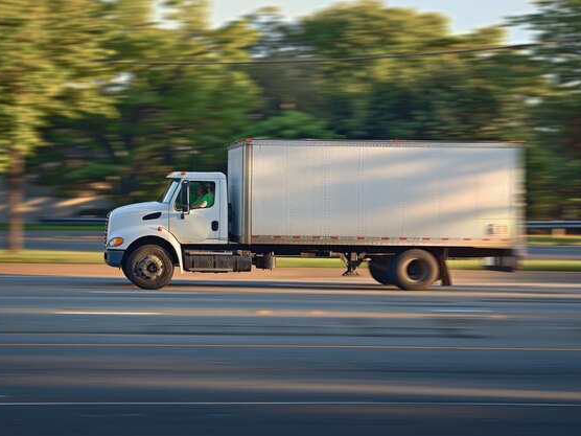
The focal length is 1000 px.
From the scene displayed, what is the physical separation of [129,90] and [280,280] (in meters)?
21.4

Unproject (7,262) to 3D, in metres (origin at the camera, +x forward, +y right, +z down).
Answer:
(25.97, -7.33, 1.17)

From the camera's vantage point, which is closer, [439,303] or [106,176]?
[439,303]

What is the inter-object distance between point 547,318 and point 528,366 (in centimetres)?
510

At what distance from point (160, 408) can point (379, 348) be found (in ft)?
13.7

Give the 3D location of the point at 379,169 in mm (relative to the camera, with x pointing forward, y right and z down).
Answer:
(20266, 1803, -970)

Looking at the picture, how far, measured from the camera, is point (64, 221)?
5281cm

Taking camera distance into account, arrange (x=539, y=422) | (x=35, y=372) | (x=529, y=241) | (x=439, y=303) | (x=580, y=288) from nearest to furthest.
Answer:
(x=539, y=422) → (x=35, y=372) → (x=439, y=303) → (x=580, y=288) → (x=529, y=241)

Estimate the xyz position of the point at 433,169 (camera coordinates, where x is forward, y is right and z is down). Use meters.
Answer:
(20.24, 2.87, -0.97)

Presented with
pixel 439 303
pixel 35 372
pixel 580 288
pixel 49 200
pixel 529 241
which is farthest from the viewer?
pixel 49 200

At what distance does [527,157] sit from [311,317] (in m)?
34.0

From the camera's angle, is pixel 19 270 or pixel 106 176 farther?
pixel 106 176

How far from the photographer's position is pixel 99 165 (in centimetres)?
4502

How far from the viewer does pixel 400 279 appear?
20.2 meters

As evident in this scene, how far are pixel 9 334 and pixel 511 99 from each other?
3589 cm

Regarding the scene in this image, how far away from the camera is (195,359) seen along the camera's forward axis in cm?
1085

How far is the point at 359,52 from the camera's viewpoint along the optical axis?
2285 inches

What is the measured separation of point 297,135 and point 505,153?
2259cm

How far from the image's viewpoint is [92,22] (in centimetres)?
2660

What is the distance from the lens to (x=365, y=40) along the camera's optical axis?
192 ft

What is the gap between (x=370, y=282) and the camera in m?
22.6

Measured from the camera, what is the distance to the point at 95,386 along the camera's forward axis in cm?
920
